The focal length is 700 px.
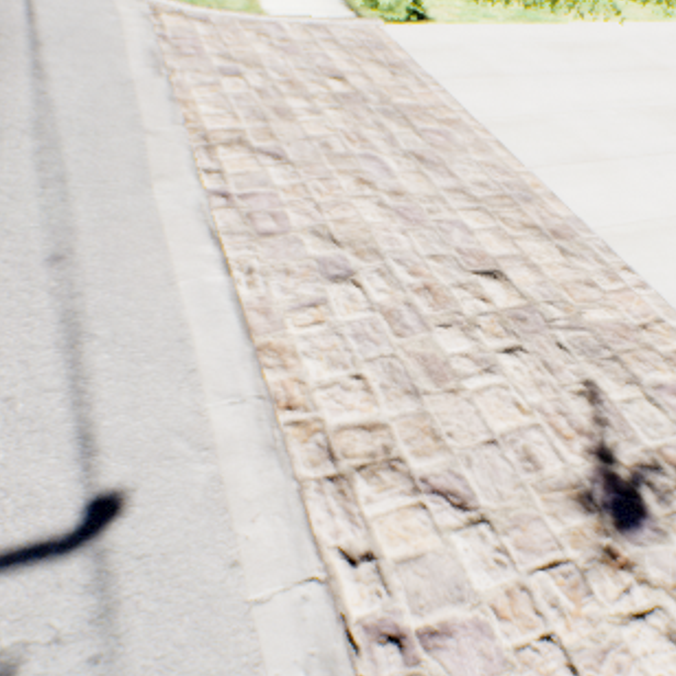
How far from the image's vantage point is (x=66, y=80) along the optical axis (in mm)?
8286

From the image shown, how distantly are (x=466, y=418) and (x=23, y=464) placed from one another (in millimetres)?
2464

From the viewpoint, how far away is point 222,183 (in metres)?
6.57

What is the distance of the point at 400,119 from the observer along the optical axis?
7.83 meters

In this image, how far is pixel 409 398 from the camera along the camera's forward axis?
449cm

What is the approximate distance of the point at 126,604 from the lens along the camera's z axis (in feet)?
11.6

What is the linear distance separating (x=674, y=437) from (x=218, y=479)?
2.78 m

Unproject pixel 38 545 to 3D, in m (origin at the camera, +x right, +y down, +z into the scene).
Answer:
(-1.40, 1.00, 3.80)

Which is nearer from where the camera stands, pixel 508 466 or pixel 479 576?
pixel 479 576

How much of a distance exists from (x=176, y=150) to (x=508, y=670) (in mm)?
5605

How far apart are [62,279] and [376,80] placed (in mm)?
4910

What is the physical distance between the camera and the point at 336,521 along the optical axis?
382cm

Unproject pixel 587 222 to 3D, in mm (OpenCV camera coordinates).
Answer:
(2355, -1083, 6254)

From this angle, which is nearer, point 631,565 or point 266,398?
point 631,565

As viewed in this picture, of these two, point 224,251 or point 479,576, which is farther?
point 224,251

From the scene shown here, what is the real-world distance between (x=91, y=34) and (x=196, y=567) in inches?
313

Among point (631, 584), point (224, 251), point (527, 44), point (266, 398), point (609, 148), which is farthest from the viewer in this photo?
point (527, 44)

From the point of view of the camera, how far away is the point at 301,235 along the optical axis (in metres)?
5.90

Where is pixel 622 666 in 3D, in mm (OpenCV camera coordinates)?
(1337, 1538, 3133)

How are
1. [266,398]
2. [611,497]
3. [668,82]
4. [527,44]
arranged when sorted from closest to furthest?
[611,497] < [266,398] < [668,82] < [527,44]

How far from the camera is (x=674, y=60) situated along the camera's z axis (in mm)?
10064

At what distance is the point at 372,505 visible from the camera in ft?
12.7

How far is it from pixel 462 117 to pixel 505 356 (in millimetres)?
4259
